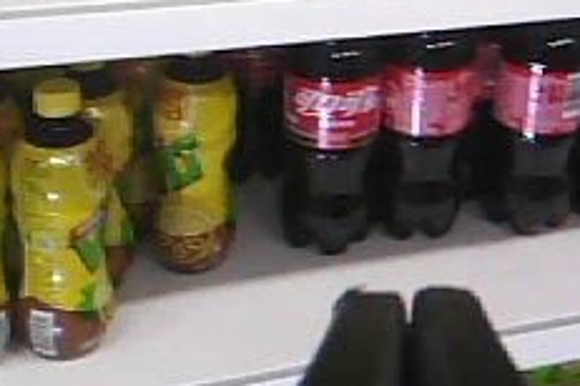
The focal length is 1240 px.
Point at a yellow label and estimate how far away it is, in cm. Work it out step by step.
Location: (59, 186)
Opposite edges: (19, 231), (102, 227)
Apparent size = √((102 - 19)² + (231 - 227)²) = 83 px
Actual size ≈ 5.4 cm
Distance = focal length · actual size / apparent size = 1240 · 5.4 / 83 = 80.7 cm
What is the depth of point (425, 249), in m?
1.042
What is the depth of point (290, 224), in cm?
102.1
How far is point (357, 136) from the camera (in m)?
0.977
